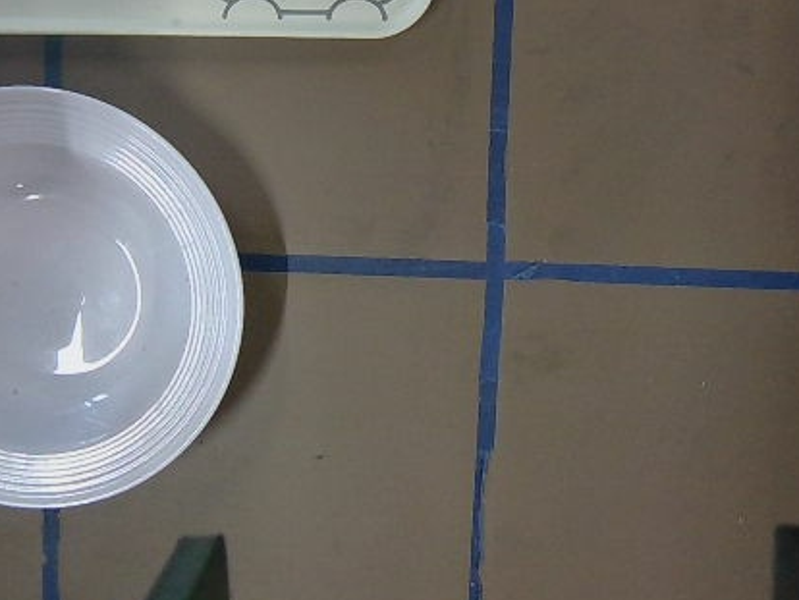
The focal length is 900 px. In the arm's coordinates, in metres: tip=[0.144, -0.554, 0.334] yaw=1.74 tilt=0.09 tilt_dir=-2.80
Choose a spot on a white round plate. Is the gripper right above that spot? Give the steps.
White round plate: at (58, 363)
Going straight down, the gripper lands at: (462, 317)
Gap right in the picture: about -0.224 m
Gap up in the picture: about -0.022 m
Picture right, in the arm's axes = (cos(yaw), sin(yaw)) = (cos(1.74), sin(1.74)) = (-0.168, 0.986)
Picture up, in the arm's axes = (-sin(yaw), cos(yaw)) = (-0.986, -0.168)
Move = gap right * picture right + gap up * picture up = -0.224 * (-0.168, 0.986) + (-0.022) * (-0.986, -0.168) = (0.059, -0.217) m
Target = tip + move = (0.144, -0.554) + (0.059, -0.217) = (0.203, -0.771) m
Distance to move = sqrt(0.059^2 + (-0.217)^2) = 0.225 m
Lined up (within 0.02 m)? 0.225 >= 0.02, so no
